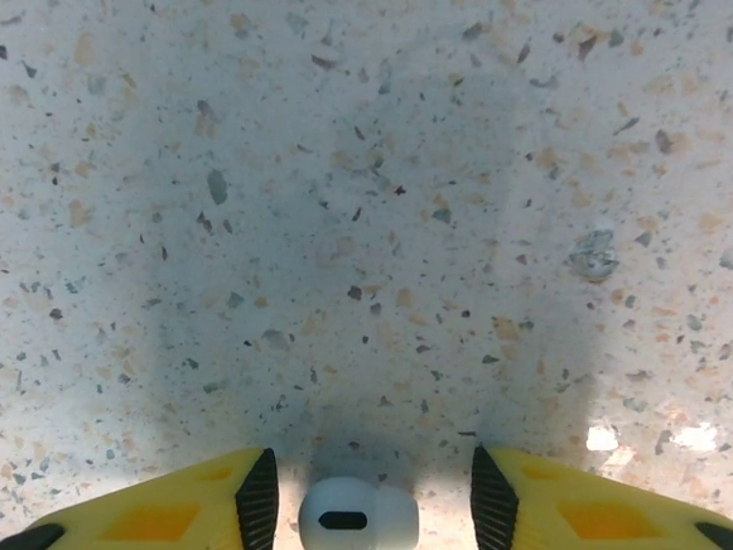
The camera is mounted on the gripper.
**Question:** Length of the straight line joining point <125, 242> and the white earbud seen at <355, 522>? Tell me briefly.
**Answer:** I'd say 0.063 m.

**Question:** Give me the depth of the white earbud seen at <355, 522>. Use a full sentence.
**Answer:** The camera is 0.083 m from the white earbud seen at <355, 522>.

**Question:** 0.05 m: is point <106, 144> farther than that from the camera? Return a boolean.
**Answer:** True

